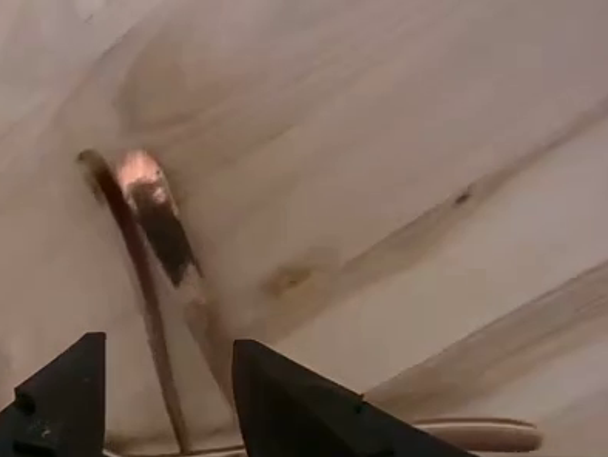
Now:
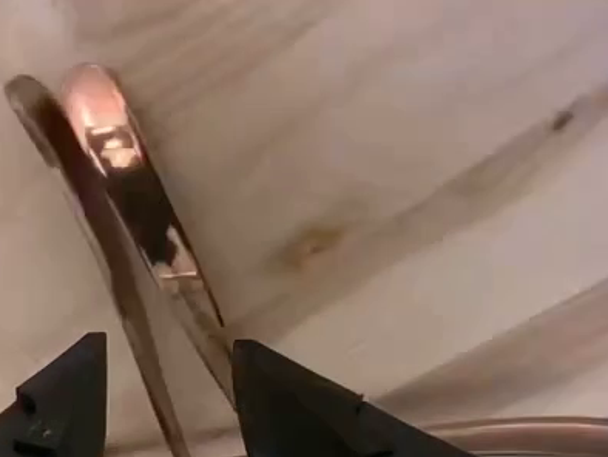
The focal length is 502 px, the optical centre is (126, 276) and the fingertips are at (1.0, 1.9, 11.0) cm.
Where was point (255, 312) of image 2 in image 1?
[245, 330]
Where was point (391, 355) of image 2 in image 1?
[351, 368]
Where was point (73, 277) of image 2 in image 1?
[108, 296]
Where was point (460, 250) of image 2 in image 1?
[397, 288]
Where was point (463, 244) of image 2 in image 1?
[399, 284]
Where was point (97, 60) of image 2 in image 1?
[141, 146]
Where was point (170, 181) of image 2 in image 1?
[188, 228]
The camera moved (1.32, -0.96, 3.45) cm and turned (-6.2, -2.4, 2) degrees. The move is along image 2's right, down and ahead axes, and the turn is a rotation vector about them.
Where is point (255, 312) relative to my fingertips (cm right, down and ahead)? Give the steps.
Same point in image 1: (245, 330)
Lens distortion: small
Without the rotation = (245, 330) rotated by (6.2, 2.4, -2) degrees = (268, 271)
Parallax in y = 271 - 312 = -41 px
Pixels from centre = 271 - 276 = -5 px
Depth = (focal length * move down - pixels from centre * move ahead) / parallax = (502 * (-0.96) - (-5) * 3.45) / (-41) = (-481.92 - (-17.25)) / (-41) = -464.67 / (-41) = 11.3 cm
Right of the camera = (x - centre x) * depth / focal length = (255 - 126) * 11.3 / 502 = 2.9 cm
Down from the camera = (y - centre y) * depth / focal length = (312 - 276) * 11.3 / 502 = 0.8 cm
From the fingertips = (right, down, depth) - fingertips = (2.9, 0.8, 11.3) - (1.0, 1.9, 11.0) = (1.9, -1.1, 0.3) cm
If I closed now, would that point be between the fingertips? maybe
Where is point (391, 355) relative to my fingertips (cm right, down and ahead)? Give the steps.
Same point in image 1: (351, 368)
Lens distortion: small
Without the rotation = (351, 368) rotated by (6.2, 2.4, -2) degrees = (376, 306)
Parallax in y = 306 - 355 = -49 px
Pixels from centre = 306 - 276 = 30 px
Depth = (focal length * move down - pixels from centre * move ahead) / parallax = (502 * (-0.96) - 30 * 3.45) / (-49) = (-481.92 - 103.5) / (-49) = -585.42 / (-49) = 11.9 cm
Right of the camera = (x - centre x) * depth / focal length = (391 - 126) * 11.9 / 502 = 6.3 cm
Down from the camera = (y - centre y) * depth / focal length = (355 - 276) * 11.9 / 502 = 1.9 cm
From the fingertips = (right, down, depth) - fingertips = (6.3, 1.9, 11.9) - (1.0, 1.9, 11.0) = (5.3, 0.0, 0.9) cm
If I closed now, would that point be between the fingertips? no
